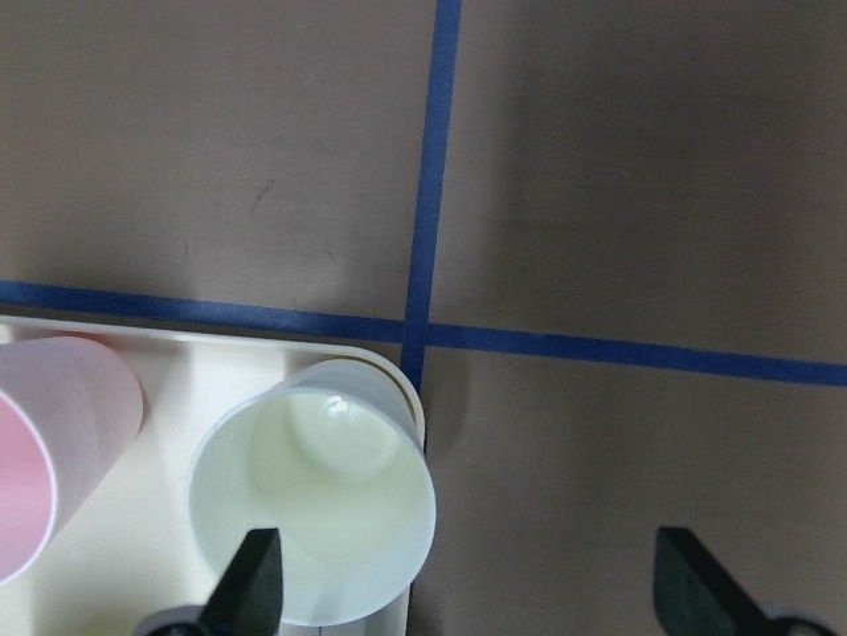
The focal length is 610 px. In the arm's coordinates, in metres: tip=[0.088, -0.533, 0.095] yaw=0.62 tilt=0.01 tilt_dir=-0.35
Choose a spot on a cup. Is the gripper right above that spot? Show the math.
Cup: at (315, 460)
Going straight down, the gripper lands at: (455, 420)
Gap right in the picture: about -0.062 m
Gap up in the picture: about -0.017 m
Picture right, in the arm's axes = (cos(yaw), sin(yaw)) = (cos(0.62), sin(0.62)) = (0.814, 0.581)
Picture up, in the arm's axes = (-sin(yaw), cos(yaw)) = (-0.581, 0.814)
Move = gap right * picture right + gap up * picture up = -0.062 * (0.814, 0.581) + (-0.017) * (-0.581, 0.814) = (-0.041, -0.050) m
Goal = tip + move = (0.088, -0.533) + (-0.041, -0.050) = (0.047, -0.583) m
Distance to move = sqrt((-0.041)^2 + (-0.050)^2) = 0.065 m
Lined up (within 0.02 m)? 0.065 >= 0.02, so no
